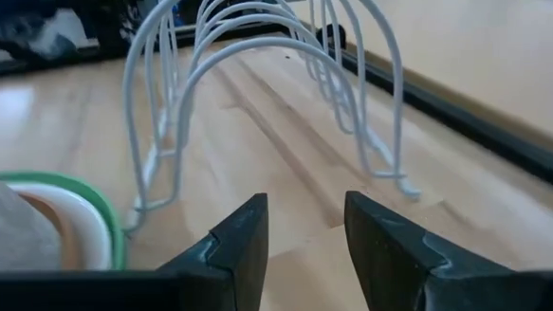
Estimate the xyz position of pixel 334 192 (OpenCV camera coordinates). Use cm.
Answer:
(5.2, 3.3, 27.9)

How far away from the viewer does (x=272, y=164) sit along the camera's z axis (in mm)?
317

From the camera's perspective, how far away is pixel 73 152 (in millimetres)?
356

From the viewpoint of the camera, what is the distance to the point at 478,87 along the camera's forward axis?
43.9cm

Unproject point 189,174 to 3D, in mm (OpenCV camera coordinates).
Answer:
(-89, 20, 311)

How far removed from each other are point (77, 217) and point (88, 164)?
14.6 centimetres

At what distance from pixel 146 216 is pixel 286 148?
0.16 m

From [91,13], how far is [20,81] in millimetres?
179

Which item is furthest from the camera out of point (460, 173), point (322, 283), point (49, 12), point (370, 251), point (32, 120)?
point (49, 12)

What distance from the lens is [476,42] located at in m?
0.60

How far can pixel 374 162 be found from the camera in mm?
312

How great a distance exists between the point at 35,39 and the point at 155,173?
50.7 cm

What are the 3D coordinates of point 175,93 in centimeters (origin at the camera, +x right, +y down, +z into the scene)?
(-15.5, -9.5, 47.0)

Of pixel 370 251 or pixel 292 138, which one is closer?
pixel 370 251

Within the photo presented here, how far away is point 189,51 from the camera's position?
2.117 feet

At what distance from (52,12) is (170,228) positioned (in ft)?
1.96

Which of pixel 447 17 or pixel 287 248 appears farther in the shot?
pixel 447 17

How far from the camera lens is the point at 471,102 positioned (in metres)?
0.42

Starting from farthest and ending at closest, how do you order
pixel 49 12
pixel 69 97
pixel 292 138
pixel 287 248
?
pixel 49 12
pixel 69 97
pixel 292 138
pixel 287 248

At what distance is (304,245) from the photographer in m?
0.23

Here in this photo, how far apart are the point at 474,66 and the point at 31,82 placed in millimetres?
770

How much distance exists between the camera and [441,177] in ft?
0.94
